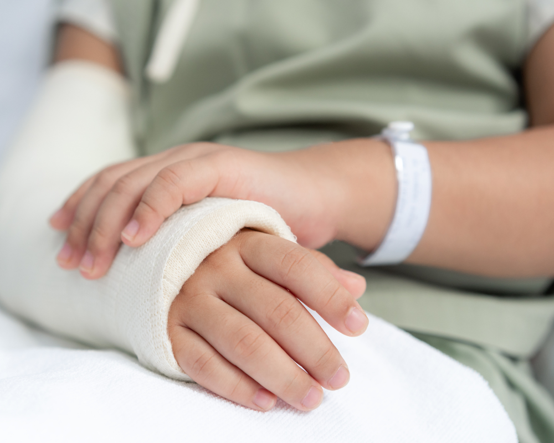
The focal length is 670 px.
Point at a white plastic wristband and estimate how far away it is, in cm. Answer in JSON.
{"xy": [406, 197], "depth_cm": 25.2}
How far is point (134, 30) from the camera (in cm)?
34.2
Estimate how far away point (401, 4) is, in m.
0.29
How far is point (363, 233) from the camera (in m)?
0.26
